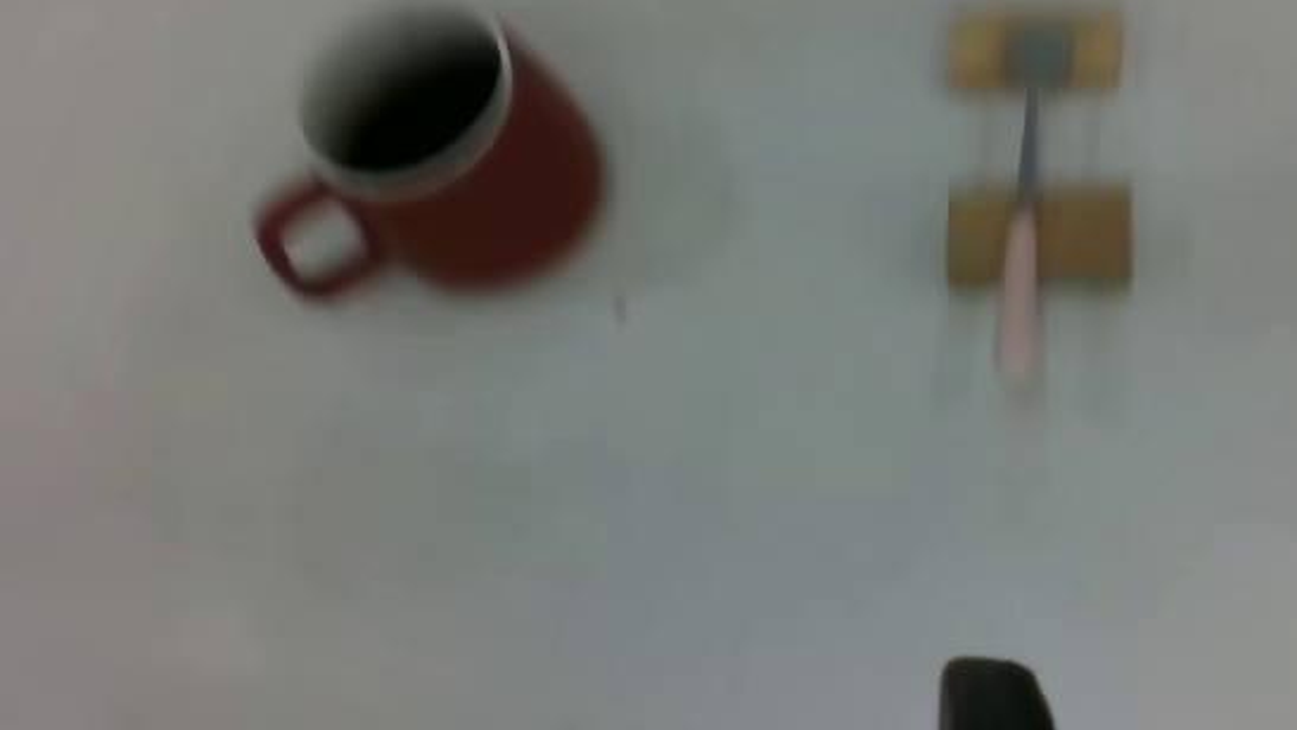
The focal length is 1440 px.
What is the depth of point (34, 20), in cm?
63.5
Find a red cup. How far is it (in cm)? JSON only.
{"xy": [456, 152], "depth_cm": 46.6}
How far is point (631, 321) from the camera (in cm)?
52.5
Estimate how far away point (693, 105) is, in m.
0.554
